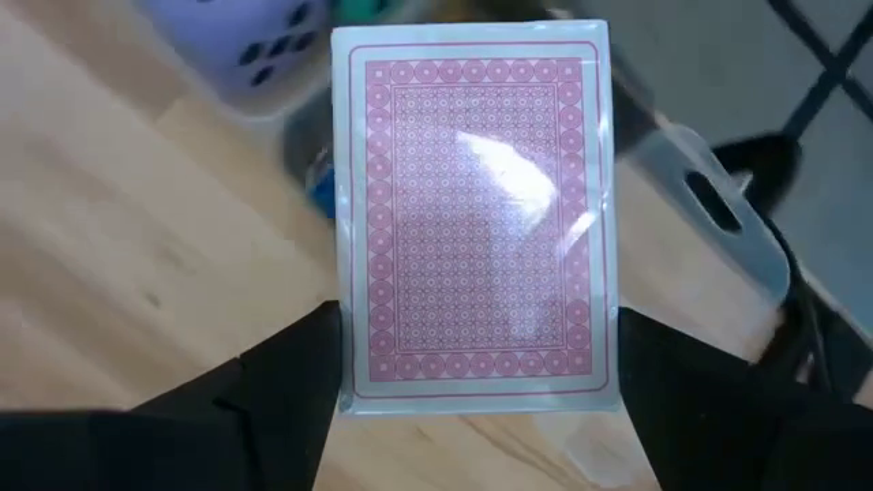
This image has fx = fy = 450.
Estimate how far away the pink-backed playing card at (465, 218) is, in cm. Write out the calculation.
Physical span: about 6.4 cm
Edge pixels: (336, 221), (614, 215)
Apparent span = sqrt((614 - 336)^2 + (221 - 215)^2) = 278 px
Distance from the camera = focal length * physical span / apparent span = 450 * 6.4 / 278 = 10.4 cm
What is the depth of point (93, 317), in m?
0.263
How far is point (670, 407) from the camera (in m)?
0.081
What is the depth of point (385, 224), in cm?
10.2
